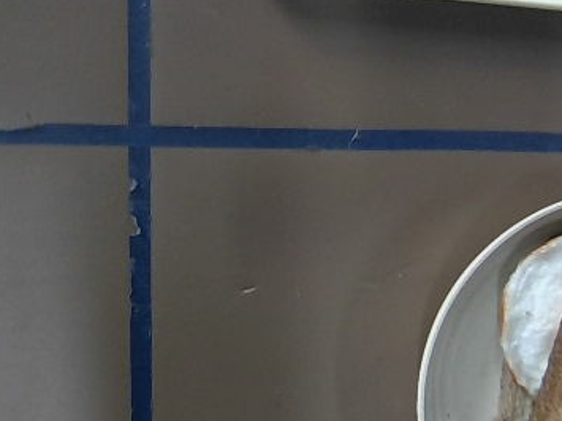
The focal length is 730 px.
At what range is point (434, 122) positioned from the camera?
330mm

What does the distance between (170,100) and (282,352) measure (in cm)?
12.2

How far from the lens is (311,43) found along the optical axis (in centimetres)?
31.6

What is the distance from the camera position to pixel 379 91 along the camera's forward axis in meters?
0.324

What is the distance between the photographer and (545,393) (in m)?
0.327

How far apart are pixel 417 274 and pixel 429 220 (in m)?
0.026

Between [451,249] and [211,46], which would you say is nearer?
[211,46]

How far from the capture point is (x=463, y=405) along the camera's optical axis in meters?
0.346

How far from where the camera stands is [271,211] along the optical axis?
323 mm

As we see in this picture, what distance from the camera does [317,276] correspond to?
33.0cm

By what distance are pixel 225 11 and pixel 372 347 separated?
0.163 meters

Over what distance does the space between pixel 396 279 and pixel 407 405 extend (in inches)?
2.48

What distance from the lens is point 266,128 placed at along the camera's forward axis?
0.318 metres

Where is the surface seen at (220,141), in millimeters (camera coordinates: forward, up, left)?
(316, 29, 26)

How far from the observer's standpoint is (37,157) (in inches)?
12.00

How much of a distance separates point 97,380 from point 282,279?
0.093 m

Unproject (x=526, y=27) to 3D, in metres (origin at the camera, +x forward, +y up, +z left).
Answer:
(0.330, 0.081, -0.109)

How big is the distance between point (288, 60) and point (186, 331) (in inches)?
4.96

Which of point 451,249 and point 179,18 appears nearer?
point 179,18

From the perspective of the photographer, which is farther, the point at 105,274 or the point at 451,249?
the point at 451,249

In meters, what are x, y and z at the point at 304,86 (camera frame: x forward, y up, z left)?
(0.318, 0.053, -0.010)
